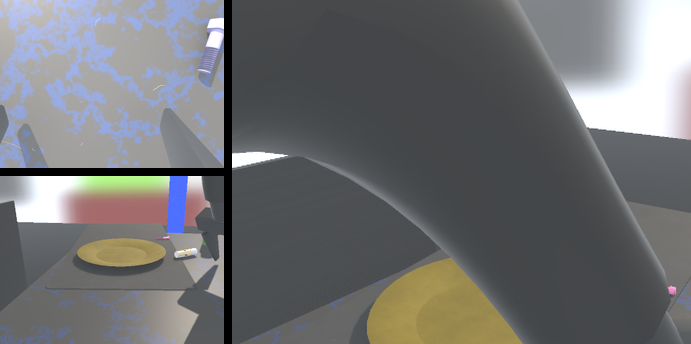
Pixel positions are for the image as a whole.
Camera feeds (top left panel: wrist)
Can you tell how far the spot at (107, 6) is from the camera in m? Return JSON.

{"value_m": 0.122}

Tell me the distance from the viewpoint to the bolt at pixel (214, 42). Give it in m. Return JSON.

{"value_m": 0.119}

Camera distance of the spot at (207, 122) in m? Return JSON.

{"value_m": 0.131}

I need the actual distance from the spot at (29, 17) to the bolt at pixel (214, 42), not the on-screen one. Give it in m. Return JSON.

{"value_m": 0.116}

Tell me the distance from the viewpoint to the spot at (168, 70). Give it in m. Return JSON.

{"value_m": 0.127}

